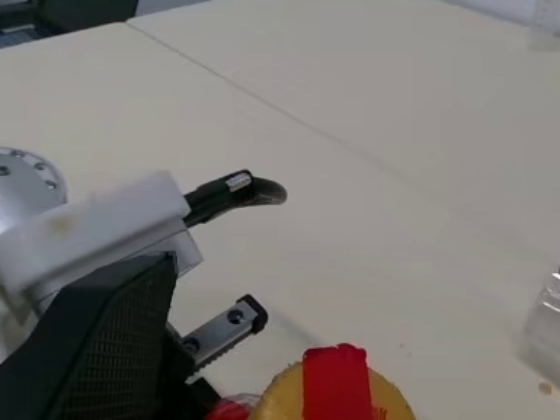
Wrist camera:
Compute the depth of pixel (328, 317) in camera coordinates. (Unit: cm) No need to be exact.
It's 33 cm away.

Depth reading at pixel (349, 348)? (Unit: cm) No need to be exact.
Approximately 10 cm.

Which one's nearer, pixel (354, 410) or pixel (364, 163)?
Closer: pixel (354, 410)

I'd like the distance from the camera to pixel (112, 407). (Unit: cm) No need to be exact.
Around 7 cm.

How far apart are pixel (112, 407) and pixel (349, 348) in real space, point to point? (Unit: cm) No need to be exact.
Somewhere around 5 cm.

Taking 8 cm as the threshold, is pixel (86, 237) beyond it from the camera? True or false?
True

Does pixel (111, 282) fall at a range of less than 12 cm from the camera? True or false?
True

